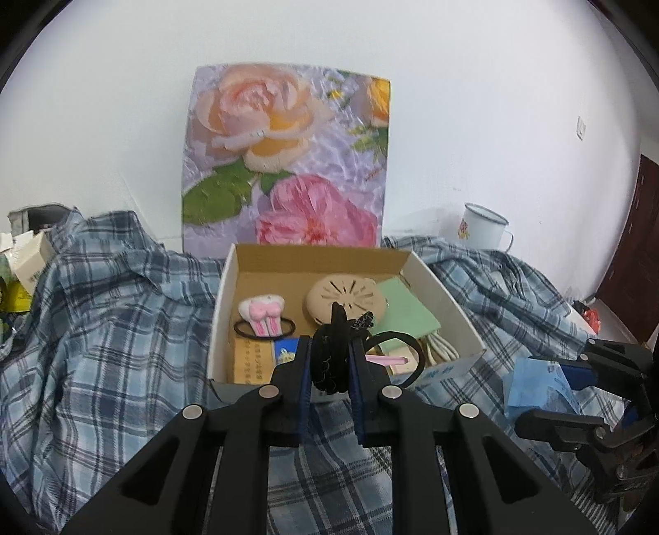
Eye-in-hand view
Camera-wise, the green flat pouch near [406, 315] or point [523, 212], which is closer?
The green flat pouch near [406, 315].
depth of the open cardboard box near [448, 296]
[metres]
About 0.266 metres.
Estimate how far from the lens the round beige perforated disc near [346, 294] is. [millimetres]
About 260 millimetres.
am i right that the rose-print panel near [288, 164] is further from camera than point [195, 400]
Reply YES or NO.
YES.
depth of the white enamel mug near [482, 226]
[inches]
About 17.0 inches.
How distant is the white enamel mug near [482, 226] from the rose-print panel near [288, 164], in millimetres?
About 381 millimetres.
